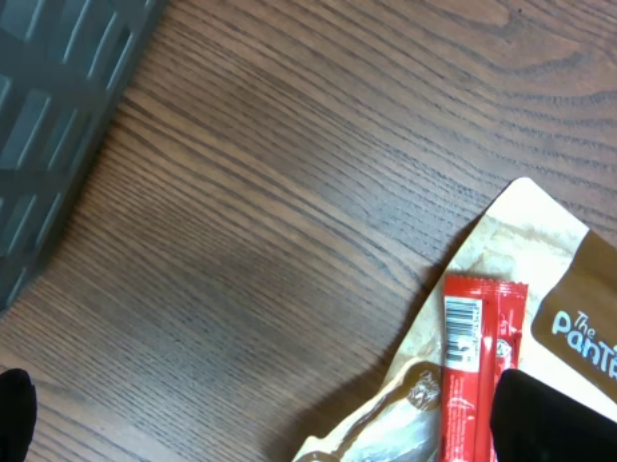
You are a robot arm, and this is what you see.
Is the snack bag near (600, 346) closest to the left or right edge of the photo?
right

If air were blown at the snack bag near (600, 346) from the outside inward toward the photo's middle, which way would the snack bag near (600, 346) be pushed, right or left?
left

